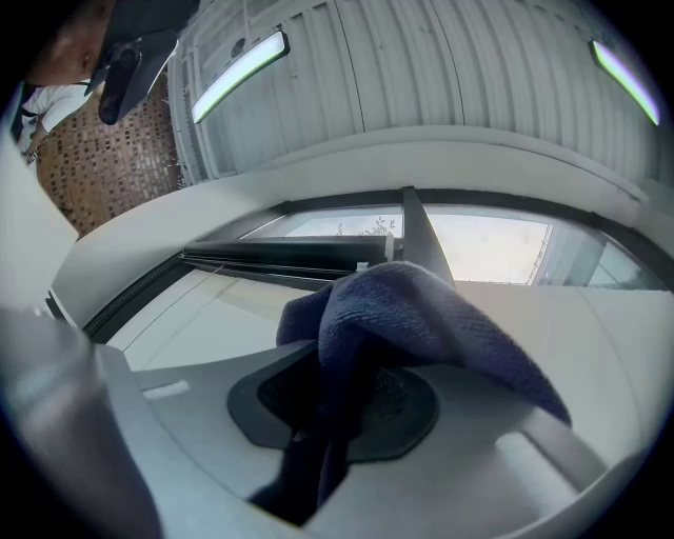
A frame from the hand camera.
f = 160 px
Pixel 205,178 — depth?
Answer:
Maybe 4.8 ft.
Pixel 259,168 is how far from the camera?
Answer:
Somewhere near 4.2 ft.
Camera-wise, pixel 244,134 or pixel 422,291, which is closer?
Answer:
Should be pixel 422,291.
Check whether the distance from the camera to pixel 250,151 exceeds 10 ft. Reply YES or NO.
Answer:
NO.
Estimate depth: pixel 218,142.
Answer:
Around 4.5 ft.
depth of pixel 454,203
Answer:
The camera is 2.5 ft from pixel 454,203.
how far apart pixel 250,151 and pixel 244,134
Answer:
0.7 ft
